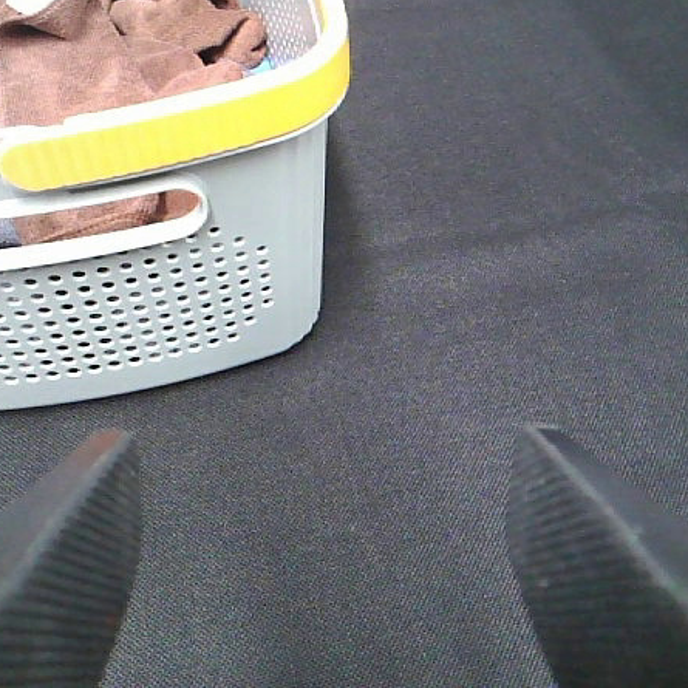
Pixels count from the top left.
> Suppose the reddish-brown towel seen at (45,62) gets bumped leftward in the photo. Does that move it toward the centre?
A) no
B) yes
A
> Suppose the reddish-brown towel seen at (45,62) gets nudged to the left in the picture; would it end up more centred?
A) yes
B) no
B
